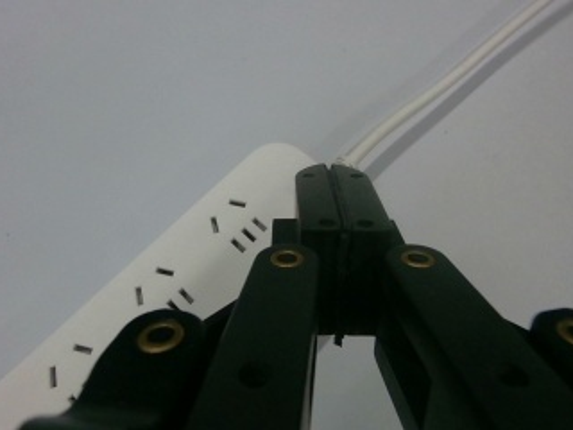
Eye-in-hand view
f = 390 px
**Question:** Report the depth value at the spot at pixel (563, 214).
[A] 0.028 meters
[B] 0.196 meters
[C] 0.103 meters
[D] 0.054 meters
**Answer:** B

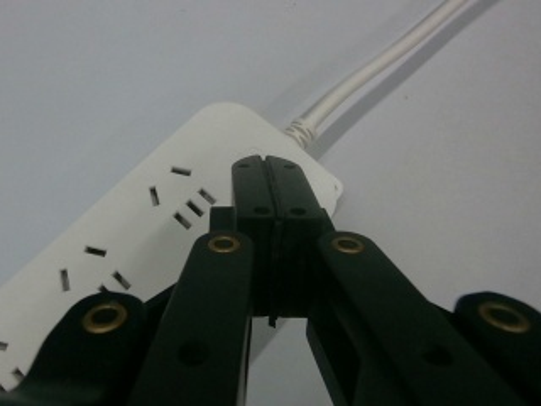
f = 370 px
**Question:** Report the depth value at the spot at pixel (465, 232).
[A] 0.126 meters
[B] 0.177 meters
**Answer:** B

